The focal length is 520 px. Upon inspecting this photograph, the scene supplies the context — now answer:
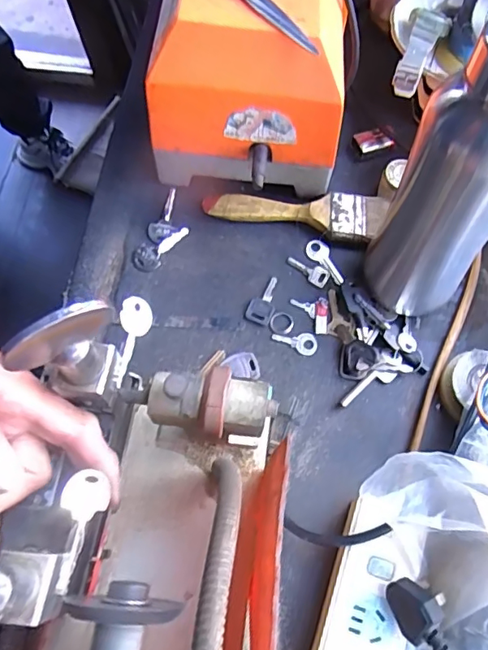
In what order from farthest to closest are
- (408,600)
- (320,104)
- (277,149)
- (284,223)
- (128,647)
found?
(284,223)
(277,149)
(320,104)
(408,600)
(128,647)

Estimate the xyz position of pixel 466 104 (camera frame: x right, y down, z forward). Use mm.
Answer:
(127, -126, 271)

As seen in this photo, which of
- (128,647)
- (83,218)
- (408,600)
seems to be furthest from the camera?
(83,218)

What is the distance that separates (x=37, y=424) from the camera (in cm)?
29.2

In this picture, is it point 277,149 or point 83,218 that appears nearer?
point 277,149

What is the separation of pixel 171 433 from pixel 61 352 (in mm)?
135

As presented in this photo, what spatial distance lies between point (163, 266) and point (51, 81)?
1.210m

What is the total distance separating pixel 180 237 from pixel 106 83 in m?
1.097

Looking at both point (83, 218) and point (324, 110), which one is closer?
point (324, 110)

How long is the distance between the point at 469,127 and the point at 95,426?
0.269 meters

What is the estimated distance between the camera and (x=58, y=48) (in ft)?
5.138

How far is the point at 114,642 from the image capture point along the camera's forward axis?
25.8 cm

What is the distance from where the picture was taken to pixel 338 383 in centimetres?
43.4

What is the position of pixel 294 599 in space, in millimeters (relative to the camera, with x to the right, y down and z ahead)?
(37, 187, 379)

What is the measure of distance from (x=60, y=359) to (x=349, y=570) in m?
0.237

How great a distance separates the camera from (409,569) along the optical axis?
354 millimetres

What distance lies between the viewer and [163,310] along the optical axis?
1.476 ft

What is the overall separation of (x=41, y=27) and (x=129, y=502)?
1.668 m

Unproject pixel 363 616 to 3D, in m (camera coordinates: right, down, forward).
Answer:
(0.078, 0.185, 0.347)

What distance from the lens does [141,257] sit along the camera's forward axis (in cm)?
46.6

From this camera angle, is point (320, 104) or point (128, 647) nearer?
point (128, 647)

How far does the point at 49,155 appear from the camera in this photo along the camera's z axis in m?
1.320

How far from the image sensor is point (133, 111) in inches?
21.58
